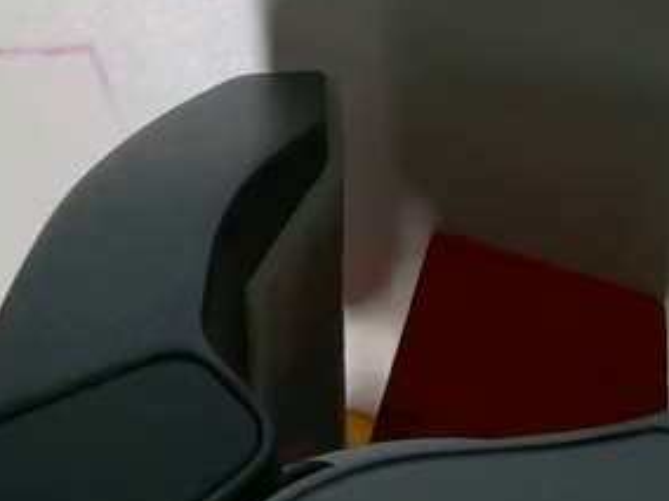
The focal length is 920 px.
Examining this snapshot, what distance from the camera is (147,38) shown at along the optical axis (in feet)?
0.462

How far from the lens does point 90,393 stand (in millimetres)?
74

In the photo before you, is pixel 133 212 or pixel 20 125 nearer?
pixel 133 212

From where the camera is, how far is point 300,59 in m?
0.136

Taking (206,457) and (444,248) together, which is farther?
(444,248)

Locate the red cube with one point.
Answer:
(535, 339)

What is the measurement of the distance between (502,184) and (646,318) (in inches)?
1.17

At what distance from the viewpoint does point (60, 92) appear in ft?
0.497

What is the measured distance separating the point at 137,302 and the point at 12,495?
2.0 centimetres

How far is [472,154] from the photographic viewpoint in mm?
139

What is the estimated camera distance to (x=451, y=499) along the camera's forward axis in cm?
6.1

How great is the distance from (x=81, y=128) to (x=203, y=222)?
7.6 centimetres

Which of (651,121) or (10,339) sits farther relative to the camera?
(651,121)

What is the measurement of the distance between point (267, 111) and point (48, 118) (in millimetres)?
67

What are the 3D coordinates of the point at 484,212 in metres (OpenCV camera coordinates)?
(0.023, -0.006, 0.146)

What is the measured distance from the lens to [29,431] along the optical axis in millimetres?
72

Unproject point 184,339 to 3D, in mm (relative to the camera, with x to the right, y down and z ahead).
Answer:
(-13, 7, 78)

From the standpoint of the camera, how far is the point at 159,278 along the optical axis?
0.083 metres
